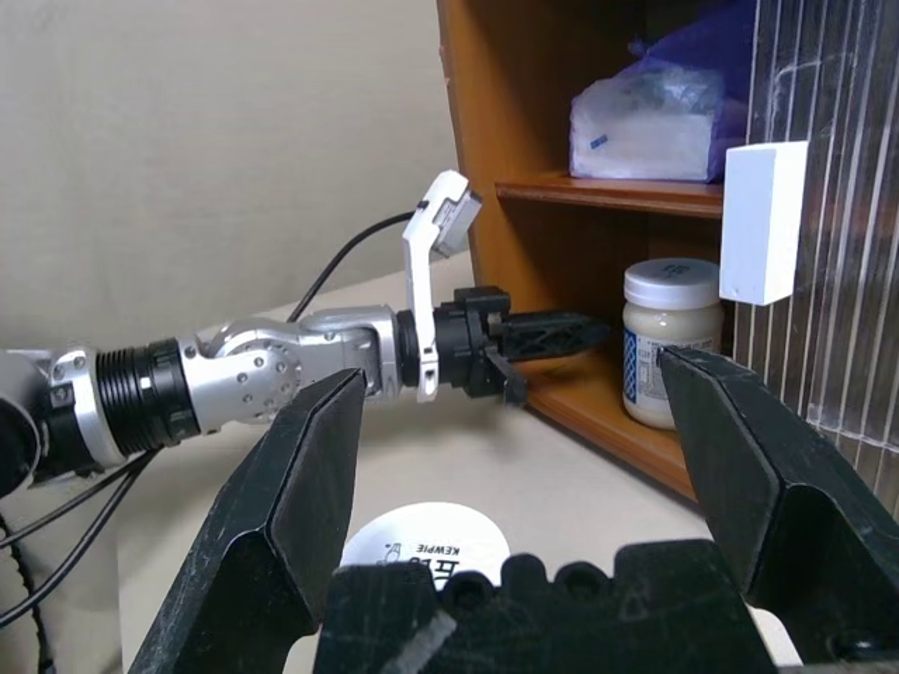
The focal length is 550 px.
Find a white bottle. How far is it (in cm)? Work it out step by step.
Position in the image: (672, 309)
Edge pixels: (625, 343), (719, 344)
Size in pixels = √((719 - 625)² + (344 - 343)²) = 94 px
Real size ≈ 4.9 cm
Depth = focal length × real size / size in pixels = 550 × 4.9 / 94 = 28.7 cm
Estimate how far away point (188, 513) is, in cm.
30.9
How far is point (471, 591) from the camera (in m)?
0.06
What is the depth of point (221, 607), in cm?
6.2
